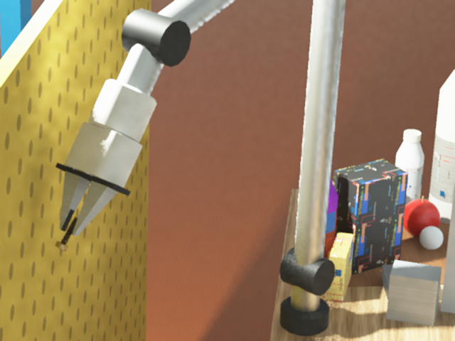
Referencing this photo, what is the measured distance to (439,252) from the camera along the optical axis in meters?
2.412

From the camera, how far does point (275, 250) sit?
3.734m

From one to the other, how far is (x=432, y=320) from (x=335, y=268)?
0.559 ft

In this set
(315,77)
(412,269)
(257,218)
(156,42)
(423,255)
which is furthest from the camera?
(257,218)

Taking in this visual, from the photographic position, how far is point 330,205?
2.259 metres

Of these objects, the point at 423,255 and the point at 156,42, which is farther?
the point at 423,255

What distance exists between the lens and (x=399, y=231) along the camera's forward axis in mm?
2349

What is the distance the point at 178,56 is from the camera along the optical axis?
5.605ft

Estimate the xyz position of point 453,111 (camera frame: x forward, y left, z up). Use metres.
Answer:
(2.435, -0.387, 0.100)

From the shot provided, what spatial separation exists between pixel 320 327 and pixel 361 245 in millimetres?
218

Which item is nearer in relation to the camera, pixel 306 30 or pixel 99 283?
pixel 99 283

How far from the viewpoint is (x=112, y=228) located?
2285 millimetres

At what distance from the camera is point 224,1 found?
1.761m

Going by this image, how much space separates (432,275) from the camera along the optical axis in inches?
85.55

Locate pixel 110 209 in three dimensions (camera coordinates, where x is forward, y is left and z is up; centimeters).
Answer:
(225.0, 18.5, -6.1)

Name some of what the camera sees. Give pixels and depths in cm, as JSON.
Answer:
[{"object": "bottle", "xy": [411, 163], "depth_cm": 252.1}]

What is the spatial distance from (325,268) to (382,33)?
3.401 metres

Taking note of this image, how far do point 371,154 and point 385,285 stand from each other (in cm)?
209.4
